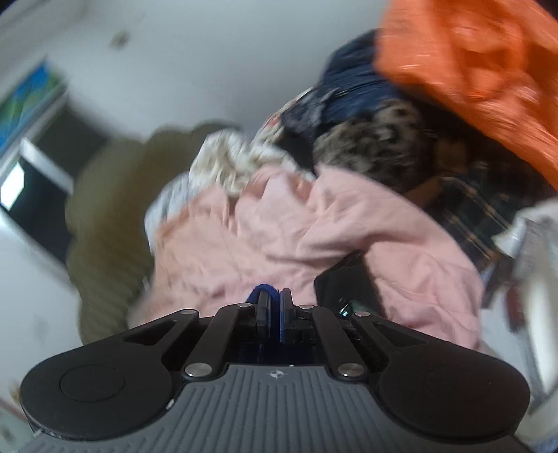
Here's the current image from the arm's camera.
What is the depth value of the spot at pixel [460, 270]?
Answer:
roughly 20.3 cm
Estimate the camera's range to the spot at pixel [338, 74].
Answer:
roughly 52.4 cm
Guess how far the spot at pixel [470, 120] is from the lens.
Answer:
roughly 20.5 cm
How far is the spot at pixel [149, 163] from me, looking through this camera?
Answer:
roughly 167.8 cm
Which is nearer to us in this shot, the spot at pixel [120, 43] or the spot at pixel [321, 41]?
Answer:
the spot at pixel [321, 41]
